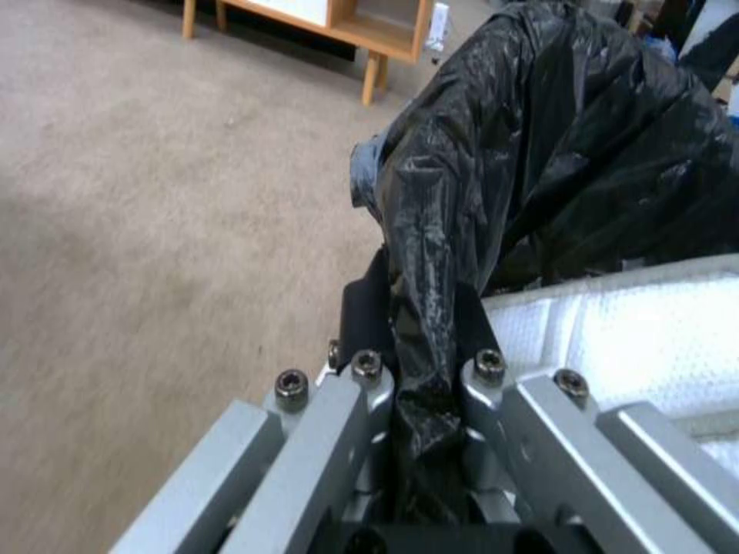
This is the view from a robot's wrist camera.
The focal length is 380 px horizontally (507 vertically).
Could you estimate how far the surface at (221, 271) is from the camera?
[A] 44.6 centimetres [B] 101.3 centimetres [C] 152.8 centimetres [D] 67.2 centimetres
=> D
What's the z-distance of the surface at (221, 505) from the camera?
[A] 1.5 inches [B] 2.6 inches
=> B
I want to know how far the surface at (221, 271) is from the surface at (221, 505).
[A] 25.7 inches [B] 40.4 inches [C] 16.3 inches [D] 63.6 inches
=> A
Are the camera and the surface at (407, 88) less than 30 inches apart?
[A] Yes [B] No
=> B
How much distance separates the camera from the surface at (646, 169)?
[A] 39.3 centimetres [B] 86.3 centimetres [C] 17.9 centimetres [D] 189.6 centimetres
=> C
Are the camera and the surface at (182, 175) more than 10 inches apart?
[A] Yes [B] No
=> A
